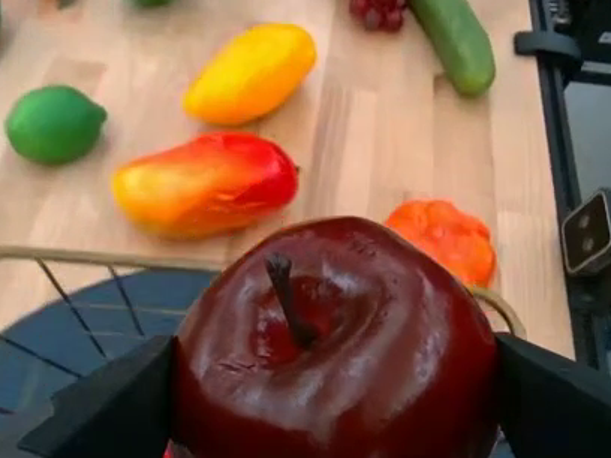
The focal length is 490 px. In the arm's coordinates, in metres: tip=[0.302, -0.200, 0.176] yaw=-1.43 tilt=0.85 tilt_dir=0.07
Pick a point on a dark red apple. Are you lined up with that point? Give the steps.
Dark red apple: pixel (336, 380)
Going straight down, the gripper lands at: (330, 358)
Offset right in the image ≈ -0.004 m
Offset up in the image ≈ -0.013 m
Image right, in the arm's axes = (cos(yaw), sin(yaw)) = (cos(-1.43), sin(-1.43)) = (0.140, -0.990)
Image up, in the arm's axes = (-sin(yaw), cos(yaw)) = (0.990, 0.140)
Move = offset right × image right + offset up × image up = -0.004 × (0.140, -0.990) + (-0.013) × (0.990, 0.140) = (-0.013, 0.002) m
Goal = tip + move = (0.302, -0.200) + (-0.013, 0.002) = (0.289, -0.198) m
Distance to move = √((-0.013)² + 0.002²) = 0.013 m
Lined up (within 0.02 m)? 0.013 < 0.02, so yes
